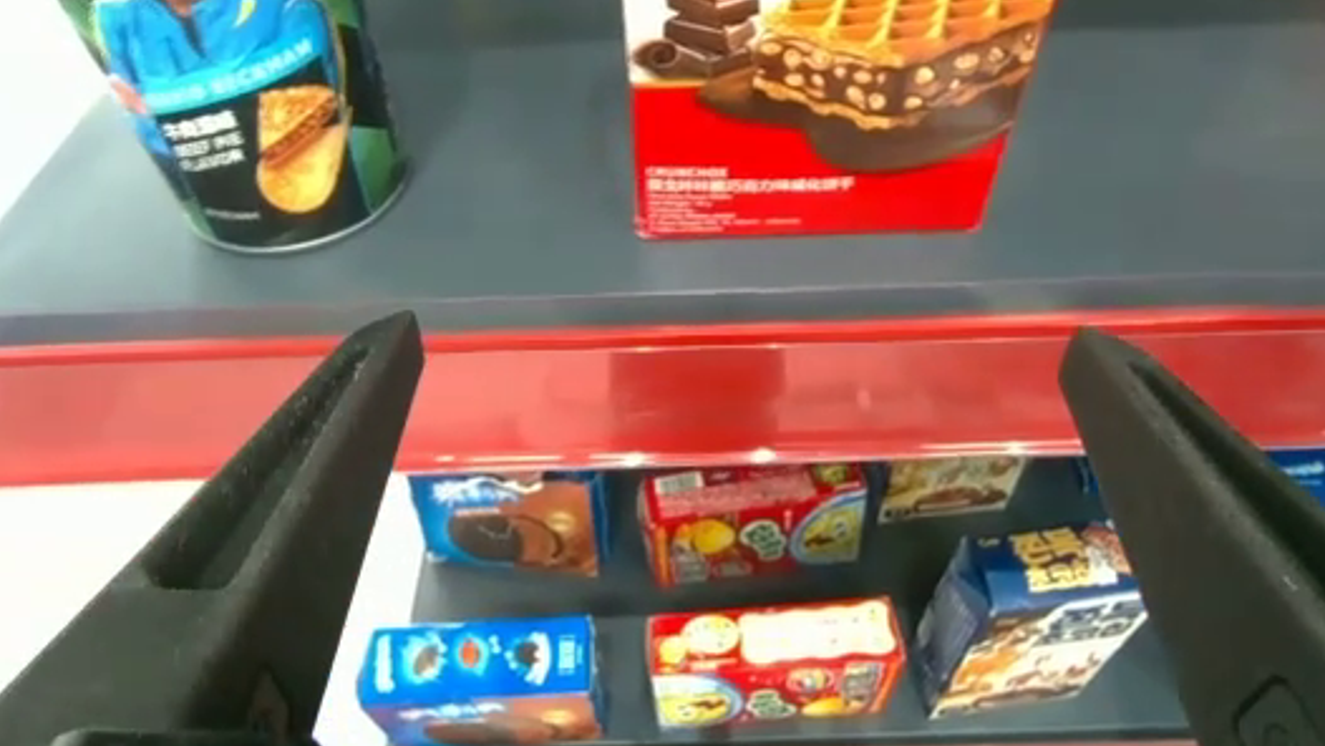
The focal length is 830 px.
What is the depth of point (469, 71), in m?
0.289
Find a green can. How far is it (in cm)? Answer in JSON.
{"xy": [217, 18], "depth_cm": 18.4}
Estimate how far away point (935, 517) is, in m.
0.593
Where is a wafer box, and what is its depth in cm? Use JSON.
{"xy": [835, 49], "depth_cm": 18.3}
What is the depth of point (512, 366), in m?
0.214
